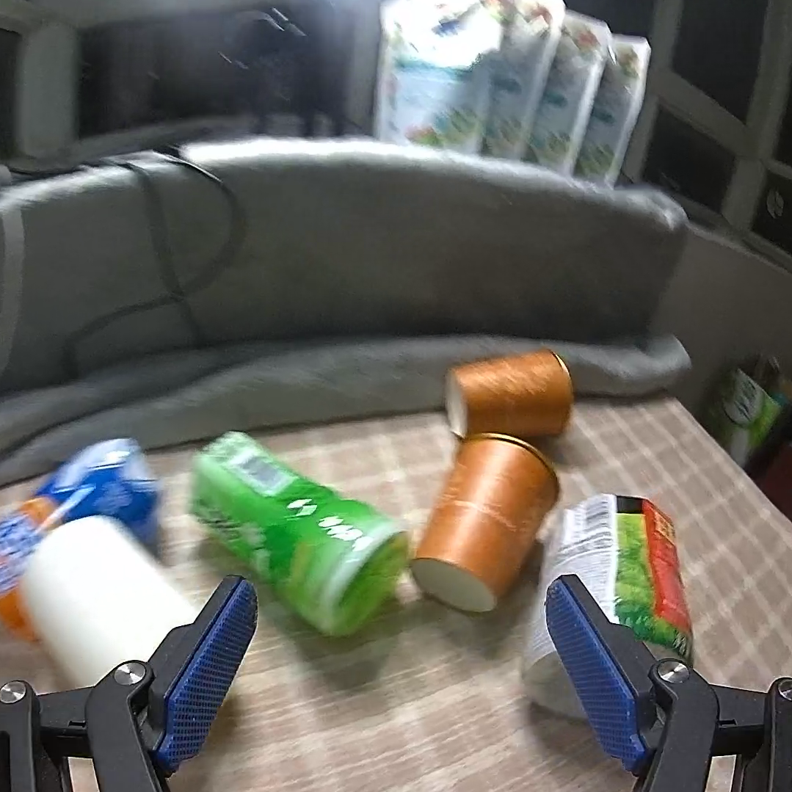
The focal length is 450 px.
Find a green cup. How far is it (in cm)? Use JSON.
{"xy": [301, 534], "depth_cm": 20.0}
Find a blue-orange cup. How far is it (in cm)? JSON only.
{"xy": [73, 500], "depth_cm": 18.5}
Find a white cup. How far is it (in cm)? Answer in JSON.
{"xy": [106, 602], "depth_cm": 14.7}
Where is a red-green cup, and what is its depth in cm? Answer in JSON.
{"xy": [620, 589], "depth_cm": 16.9}
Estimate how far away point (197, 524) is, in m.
0.261
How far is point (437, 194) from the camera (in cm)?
28.9
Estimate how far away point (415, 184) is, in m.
0.279
